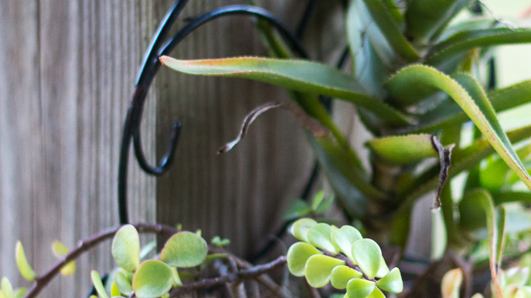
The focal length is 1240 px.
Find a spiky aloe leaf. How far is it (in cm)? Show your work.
Pixel: (294, 80)
Edges: (164, 57), (409, 120)
Apparent span = √((409 - 164)² + (120 - 57)²) = 253 px
True span ≈ 12.9 cm
Distance = focal length × true span / apparent span = 1240 × 12.9 / 253 = 63.2 cm
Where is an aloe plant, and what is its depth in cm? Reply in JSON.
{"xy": [427, 62], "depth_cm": 66.1}
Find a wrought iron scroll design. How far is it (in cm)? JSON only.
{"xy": [169, 39], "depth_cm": 68.6}
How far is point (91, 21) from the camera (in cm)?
70.6
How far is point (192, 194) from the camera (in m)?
0.733
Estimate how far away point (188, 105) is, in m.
0.710
